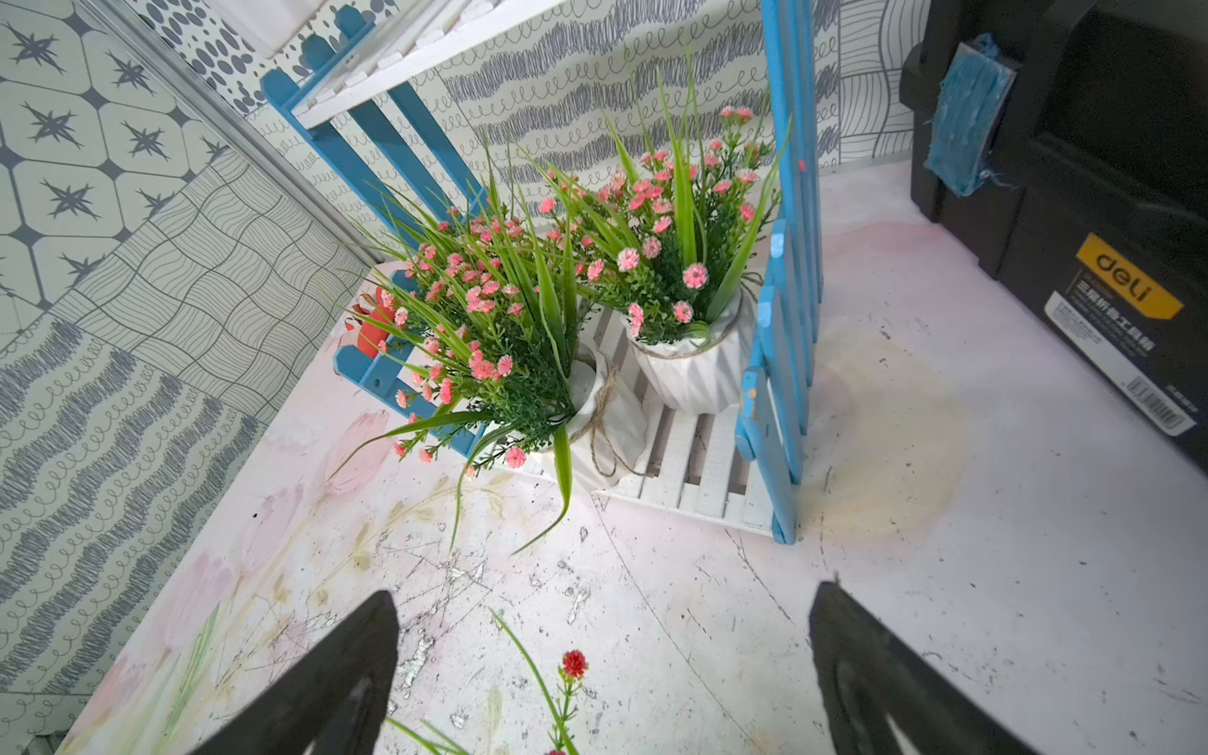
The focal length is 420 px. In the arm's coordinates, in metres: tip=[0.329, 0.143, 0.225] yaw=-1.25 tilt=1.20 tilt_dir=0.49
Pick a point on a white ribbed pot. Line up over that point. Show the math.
White ribbed pot: at (606, 428)
Spot straight below the gripper: (747, 700)
Error right in the picture ~ -0.051 m
Error up in the picture ~ 0.134 m
Picture right, in the arm's axes = (cos(yaw), sin(yaw)) = (cos(-1.25), sin(-1.25)) = (0.315, -0.949)
Picture up, in the arm's axes = (-sin(yaw), cos(yaw)) = (0.949, 0.315)
Move = error right * picture right + error up * picture up = -0.051 * (0.315, -0.949) + 0.134 * (0.949, 0.315) = (0.111, 0.091) m
New position = tip + move = (0.329, 0.143) + (0.111, 0.091) = (0.440, 0.234) m
Distance to move = sqrt(0.111**2 + 0.091**2) = 0.144 m
Lined up already (within 0.02 m)? 0.144 >= 0.02, so no
